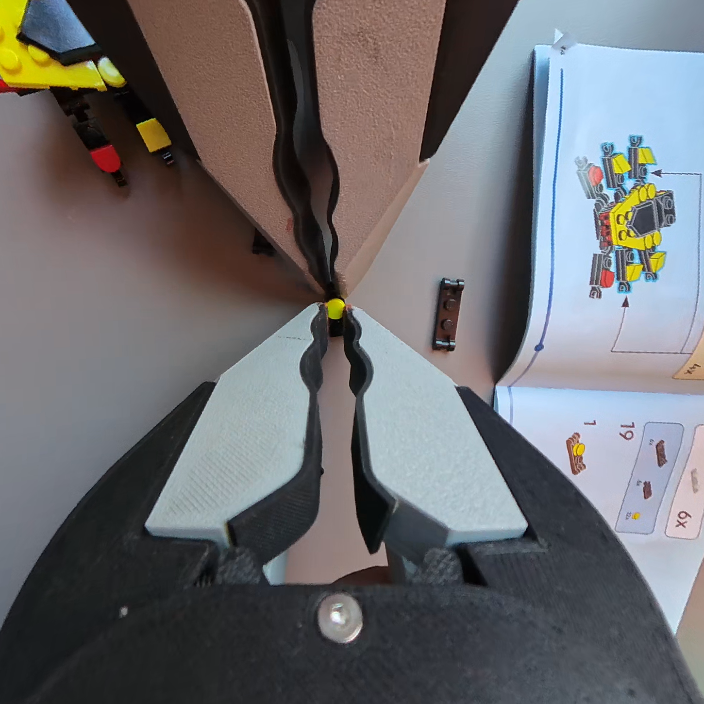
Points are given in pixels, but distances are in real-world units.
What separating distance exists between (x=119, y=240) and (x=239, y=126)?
0.273 feet

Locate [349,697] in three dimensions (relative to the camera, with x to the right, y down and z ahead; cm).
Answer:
(0.0, 3.8, 4.4)

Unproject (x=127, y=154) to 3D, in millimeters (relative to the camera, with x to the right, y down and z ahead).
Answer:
(-84, -74, 140)

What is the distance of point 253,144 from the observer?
0.096 meters

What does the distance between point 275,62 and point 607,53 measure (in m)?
0.127

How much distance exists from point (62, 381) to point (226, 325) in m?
0.072

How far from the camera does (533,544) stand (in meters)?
0.064

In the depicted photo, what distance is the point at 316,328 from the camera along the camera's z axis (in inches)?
4.85

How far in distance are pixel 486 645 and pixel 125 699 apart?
42mm

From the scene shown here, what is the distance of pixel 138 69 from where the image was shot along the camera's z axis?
8.5 cm

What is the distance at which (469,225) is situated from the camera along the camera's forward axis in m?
0.154

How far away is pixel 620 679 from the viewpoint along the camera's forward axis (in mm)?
47

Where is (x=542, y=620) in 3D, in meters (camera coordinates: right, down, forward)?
(0.024, 0.034, 0.051)

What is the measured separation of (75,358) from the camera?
155mm

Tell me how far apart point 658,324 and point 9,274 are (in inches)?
9.64

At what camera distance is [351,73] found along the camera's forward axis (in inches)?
3.19

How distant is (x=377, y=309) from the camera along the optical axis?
15.9cm

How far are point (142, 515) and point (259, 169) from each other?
8.5cm
